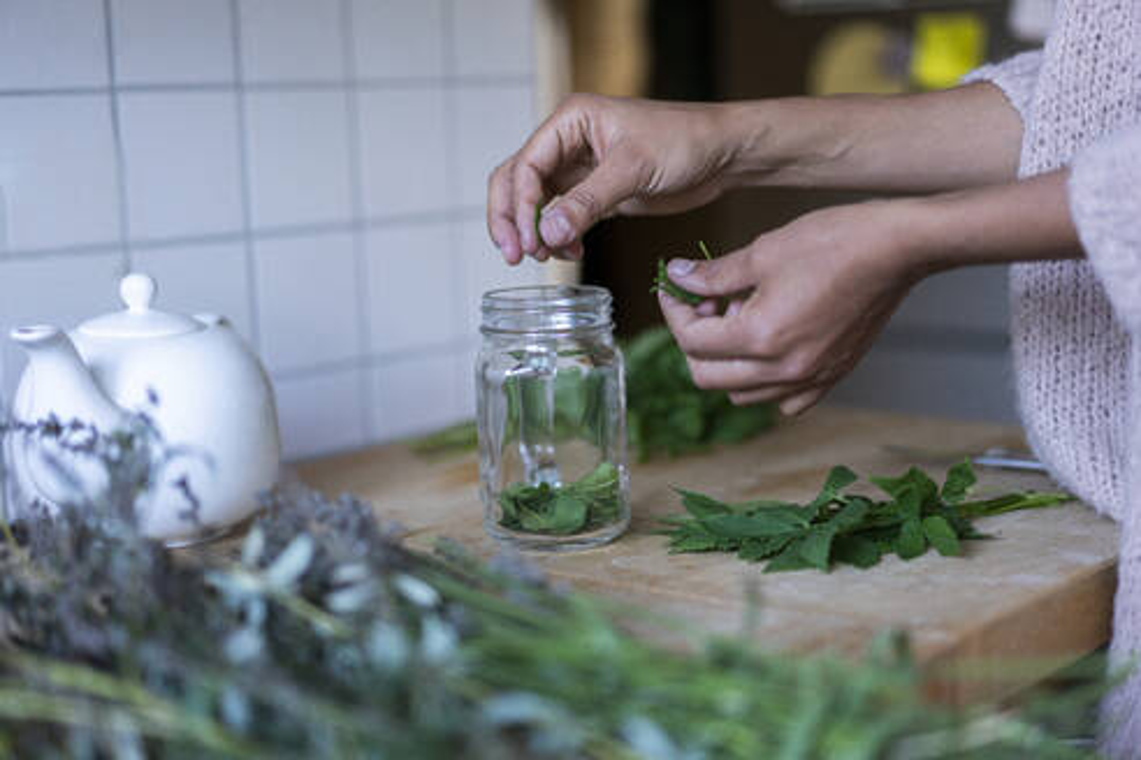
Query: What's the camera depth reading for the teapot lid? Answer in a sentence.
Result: Looking through the camera, the teapot lid is about 110.3 centimeters away.
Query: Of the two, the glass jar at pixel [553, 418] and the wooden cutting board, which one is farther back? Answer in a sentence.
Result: Comparing how far the glass jar at pixel [553, 418] and the wooden cutting board are from the camera, the farther is the glass jar.
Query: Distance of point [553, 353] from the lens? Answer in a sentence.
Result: The z-distance from the camera to point [553, 353] is 110.1 centimeters.
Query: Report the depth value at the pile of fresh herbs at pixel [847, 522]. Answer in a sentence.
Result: The distance from the camera to the pile of fresh herbs at pixel [847, 522] comes out to 103.7 centimeters.
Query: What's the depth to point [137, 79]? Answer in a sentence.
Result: The range from the camera to point [137, 79] is 126.0 centimeters.
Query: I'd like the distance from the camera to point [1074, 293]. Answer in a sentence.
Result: In camera coordinates, point [1074, 293] has a depth of 111.6 centimeters.
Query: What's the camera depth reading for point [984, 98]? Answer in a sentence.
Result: The range from the camera to point [984, 98] is 119.9 centimeters.
